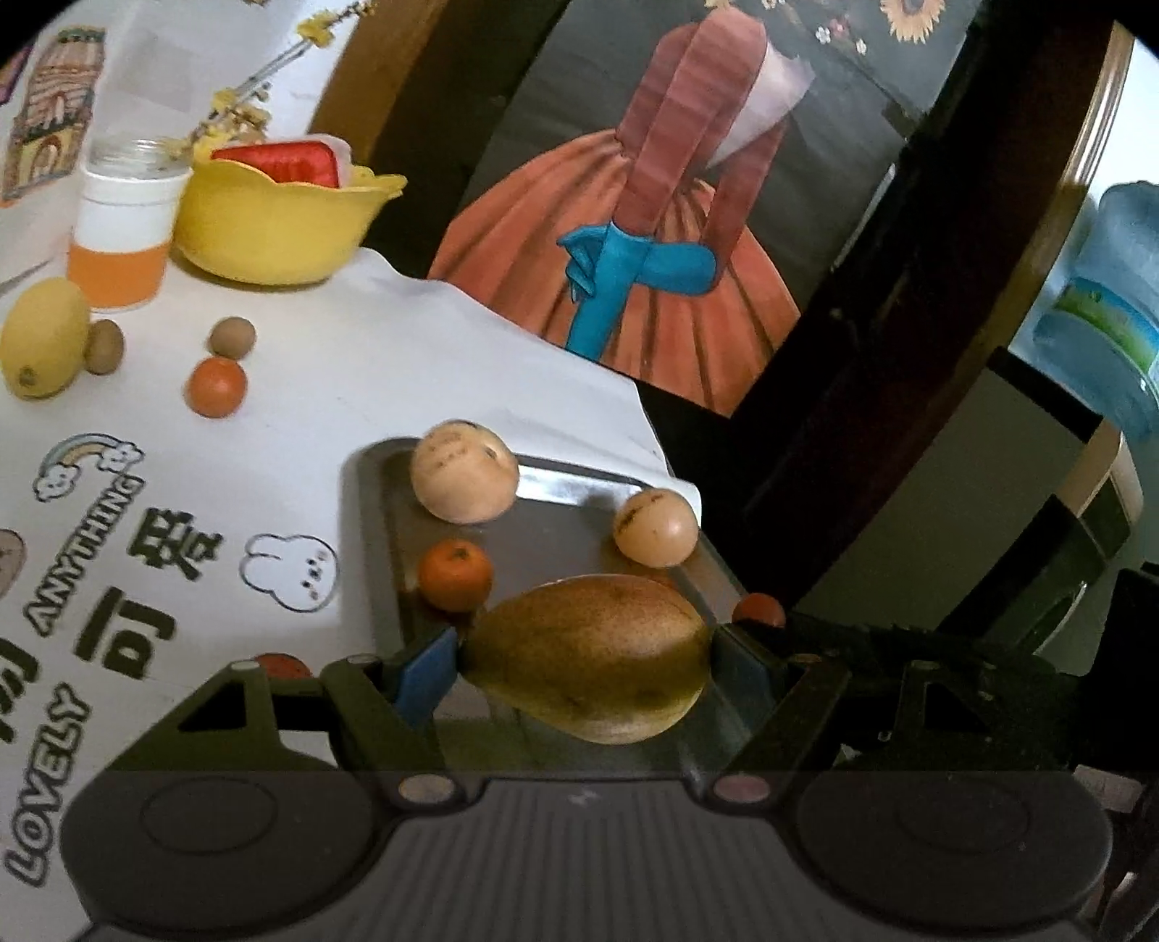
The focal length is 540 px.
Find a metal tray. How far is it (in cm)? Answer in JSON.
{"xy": [558, 508], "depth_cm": 30.5}
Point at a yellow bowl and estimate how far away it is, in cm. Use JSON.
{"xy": [279, 232], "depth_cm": 29.9}
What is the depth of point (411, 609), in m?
0.198
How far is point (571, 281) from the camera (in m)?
0.773
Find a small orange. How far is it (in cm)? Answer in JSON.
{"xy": [457, 577], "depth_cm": 20.0}
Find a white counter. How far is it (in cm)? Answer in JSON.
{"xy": [406, 363], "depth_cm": 36.1}
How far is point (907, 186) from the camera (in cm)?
72.5
